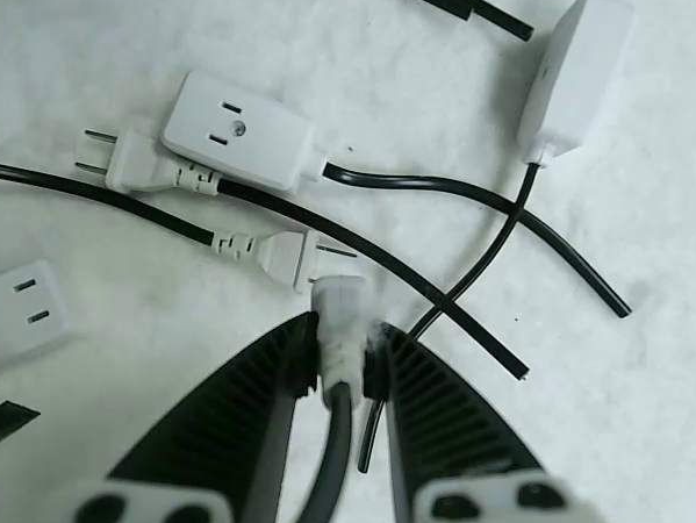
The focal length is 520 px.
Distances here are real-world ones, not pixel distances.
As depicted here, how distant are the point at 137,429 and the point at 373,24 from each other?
17.7 centimetres

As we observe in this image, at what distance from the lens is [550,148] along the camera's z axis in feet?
0.589

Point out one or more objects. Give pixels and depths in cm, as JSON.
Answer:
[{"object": "bare-pronged plug", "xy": [142, 162], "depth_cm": 19.0}, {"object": "single-socket outlet", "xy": [235, 131], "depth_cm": 18.3}, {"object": "slotted outlet", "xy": [26, 314], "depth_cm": 20.2}, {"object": "white plug", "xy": [277, 255], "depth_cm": 18.8}]

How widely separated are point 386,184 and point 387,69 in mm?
46

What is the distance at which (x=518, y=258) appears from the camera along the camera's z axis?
0.649ft

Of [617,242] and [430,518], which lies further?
[617,242]

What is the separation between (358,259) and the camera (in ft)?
0.654

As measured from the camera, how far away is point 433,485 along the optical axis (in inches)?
3.11

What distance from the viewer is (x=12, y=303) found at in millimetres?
202

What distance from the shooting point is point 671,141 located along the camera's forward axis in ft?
0.649

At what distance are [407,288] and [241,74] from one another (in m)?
0.103

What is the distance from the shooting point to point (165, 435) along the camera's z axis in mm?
92

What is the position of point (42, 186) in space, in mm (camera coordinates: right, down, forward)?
(-113, -28, 200)

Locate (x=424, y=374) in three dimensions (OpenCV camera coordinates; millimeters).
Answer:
(17, 24, 112)

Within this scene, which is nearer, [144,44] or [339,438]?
[339,438]

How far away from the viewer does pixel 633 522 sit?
19.2 centimetres

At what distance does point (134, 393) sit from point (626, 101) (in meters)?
0.217

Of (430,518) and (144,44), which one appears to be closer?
(430,518)
